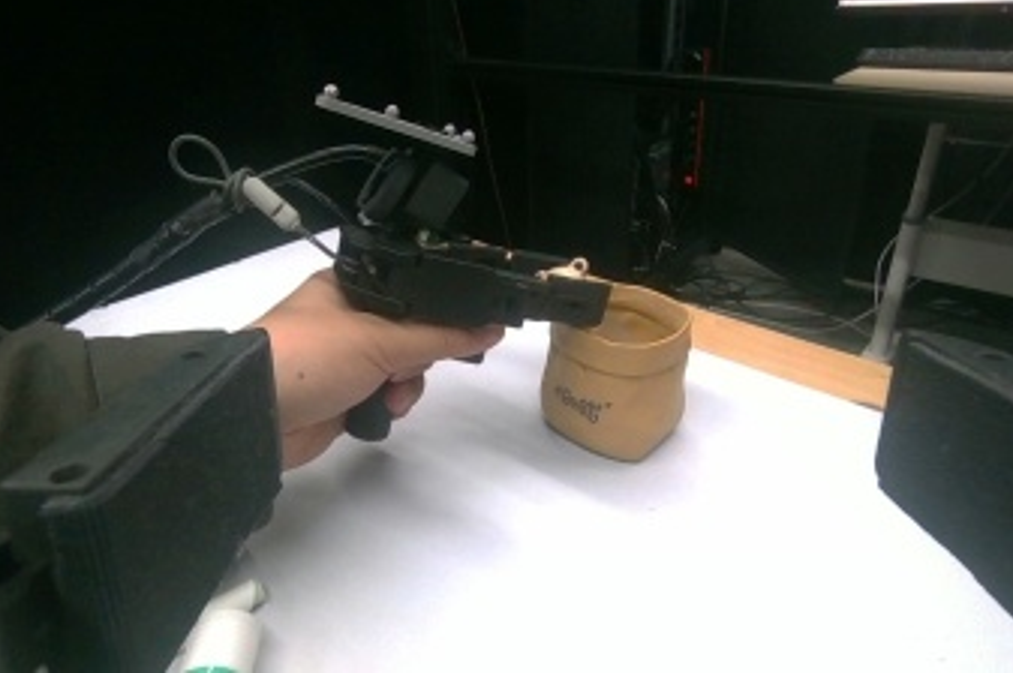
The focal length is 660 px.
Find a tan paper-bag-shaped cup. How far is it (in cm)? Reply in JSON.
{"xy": [614, 383], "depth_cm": 34.5}
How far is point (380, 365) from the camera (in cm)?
29.9
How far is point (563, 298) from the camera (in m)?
0.328
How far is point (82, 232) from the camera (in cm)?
109.4
